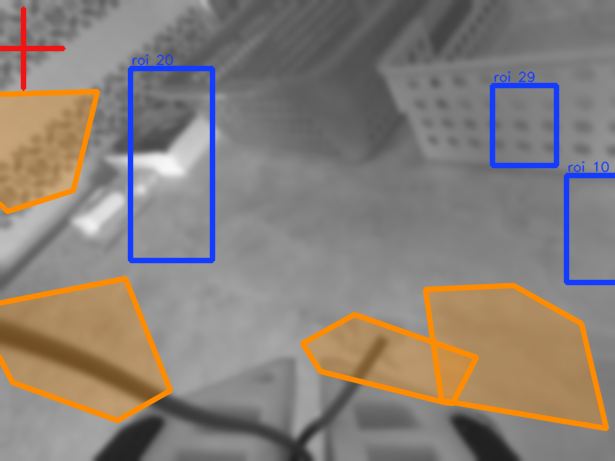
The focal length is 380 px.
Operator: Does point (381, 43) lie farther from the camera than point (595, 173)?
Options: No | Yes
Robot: Yes
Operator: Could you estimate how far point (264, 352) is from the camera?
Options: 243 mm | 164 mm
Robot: 243 mm
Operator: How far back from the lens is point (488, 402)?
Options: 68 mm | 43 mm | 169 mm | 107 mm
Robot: 169 mm
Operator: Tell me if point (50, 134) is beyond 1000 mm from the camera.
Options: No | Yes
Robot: No
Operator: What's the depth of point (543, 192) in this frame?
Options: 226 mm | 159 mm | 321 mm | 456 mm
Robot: 226 mm
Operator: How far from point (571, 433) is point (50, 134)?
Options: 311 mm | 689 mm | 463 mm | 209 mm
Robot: 689 mm
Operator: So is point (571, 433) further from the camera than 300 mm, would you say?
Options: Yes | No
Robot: No
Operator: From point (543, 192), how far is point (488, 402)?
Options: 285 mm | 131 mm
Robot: 131 mm
